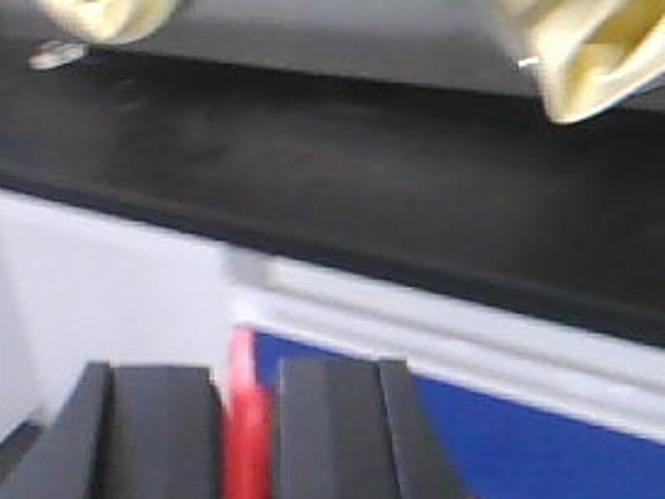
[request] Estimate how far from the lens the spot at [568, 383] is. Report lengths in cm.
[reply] 76.1 centimeters
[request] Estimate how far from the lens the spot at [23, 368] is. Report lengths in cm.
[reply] 166.7 centimeters
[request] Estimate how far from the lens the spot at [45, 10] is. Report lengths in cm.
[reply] 98.9 centimeters
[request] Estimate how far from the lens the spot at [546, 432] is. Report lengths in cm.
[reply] 79.8 centimeters
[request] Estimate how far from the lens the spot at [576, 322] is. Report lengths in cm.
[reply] 71.6 centimeters
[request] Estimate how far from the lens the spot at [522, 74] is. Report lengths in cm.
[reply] 83.7 centimeters
